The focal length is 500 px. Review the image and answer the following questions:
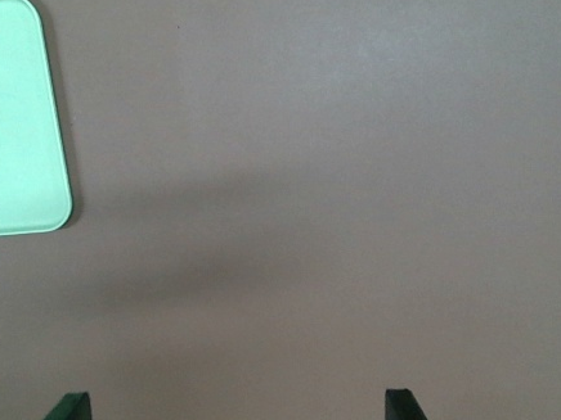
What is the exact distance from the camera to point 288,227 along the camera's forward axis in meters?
0.580

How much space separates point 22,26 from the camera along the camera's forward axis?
53.8 centimetres

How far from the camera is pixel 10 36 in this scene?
541 millimetres

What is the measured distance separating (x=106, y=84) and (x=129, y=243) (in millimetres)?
184

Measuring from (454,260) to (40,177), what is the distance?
1.612 feet

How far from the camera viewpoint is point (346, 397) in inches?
24.44

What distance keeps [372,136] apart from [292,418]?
1.194 ft

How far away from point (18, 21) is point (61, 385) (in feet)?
1.445

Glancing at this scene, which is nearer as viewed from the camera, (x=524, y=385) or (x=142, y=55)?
(x=142, y=55)

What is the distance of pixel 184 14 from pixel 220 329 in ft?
1.199

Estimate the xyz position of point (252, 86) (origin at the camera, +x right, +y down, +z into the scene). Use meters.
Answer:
(-0.031, -0.136, 0.550)

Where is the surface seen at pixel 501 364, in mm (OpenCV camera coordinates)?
(270, 189, 609)

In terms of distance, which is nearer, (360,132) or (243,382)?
(360,132)

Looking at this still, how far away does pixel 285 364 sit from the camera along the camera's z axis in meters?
0.613

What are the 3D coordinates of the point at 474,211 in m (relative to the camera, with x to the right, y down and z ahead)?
(0.221, 0.002, 0.573)

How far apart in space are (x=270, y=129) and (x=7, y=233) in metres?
0.337

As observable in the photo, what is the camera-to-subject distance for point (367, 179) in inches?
22.34

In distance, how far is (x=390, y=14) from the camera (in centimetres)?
53.3

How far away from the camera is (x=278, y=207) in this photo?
57.6cm

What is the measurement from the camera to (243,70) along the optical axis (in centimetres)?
54.7

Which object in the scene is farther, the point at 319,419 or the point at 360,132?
the point at 319,419
